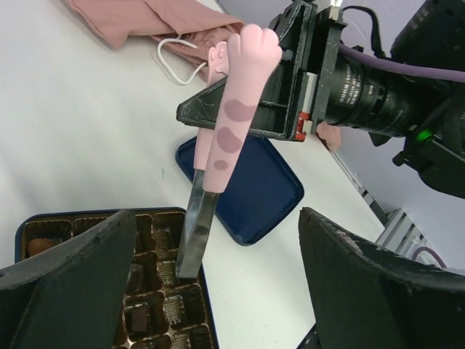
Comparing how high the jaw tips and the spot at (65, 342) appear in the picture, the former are higher.
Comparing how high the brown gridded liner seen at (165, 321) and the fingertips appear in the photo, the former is lower.
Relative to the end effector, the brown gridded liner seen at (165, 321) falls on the left.
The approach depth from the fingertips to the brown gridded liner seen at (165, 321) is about 0.01 m.
